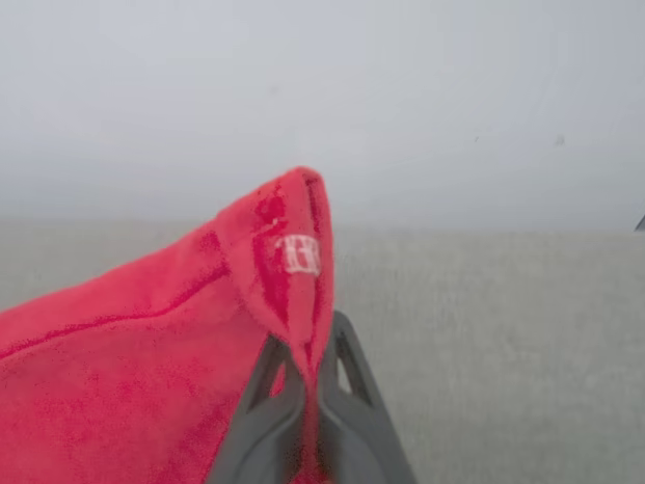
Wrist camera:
Operator: What's the camera depth reading for the spot at pixel column 423, row 364?
Robot: Roughly 28.4 cm.
Operator: the depth at the spot at pixel column 484, row 194?
Robot: Roughly 46.7 cm.
Operator: From the camera's point of view, is the spot at pixel column 289, row 61 or the spot at pixel column 401, row 346 farther away?
Robot: The spot at pixel column 289, row 61.
Operator: Could you estimate how far the spot at pixel column 593, row 333 is from the camera?
Robot: Roughly 29.7 cm.
Operator: How much distance separates the camera from the spot at pixel column 390, row 85?
Robot: Roughly 38.0 cm.
Operator: depth from camera for the spot at pixel column 612, row 356
Robot: Roughly 28.7 cm.
